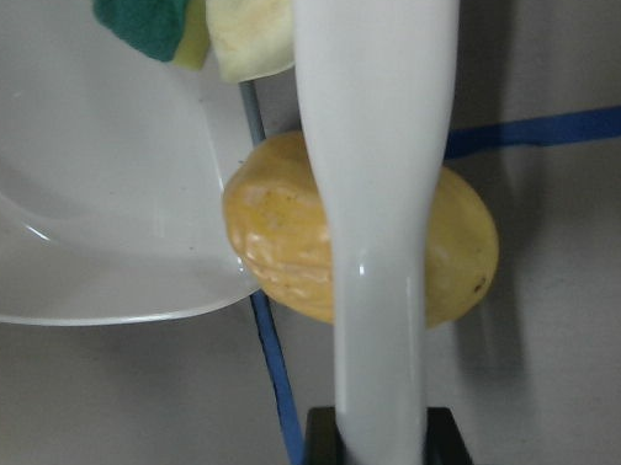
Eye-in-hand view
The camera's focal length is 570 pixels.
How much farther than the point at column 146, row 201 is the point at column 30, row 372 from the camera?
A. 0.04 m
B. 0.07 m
B. 0.07 m
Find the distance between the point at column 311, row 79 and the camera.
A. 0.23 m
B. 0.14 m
B. 0.14 m
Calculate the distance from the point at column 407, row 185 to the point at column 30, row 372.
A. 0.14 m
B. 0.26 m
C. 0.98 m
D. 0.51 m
B. 0.26 m
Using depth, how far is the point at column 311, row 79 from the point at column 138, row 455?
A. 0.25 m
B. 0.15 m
A. 0.25 m
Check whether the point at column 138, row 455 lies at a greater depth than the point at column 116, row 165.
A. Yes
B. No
A. Yes
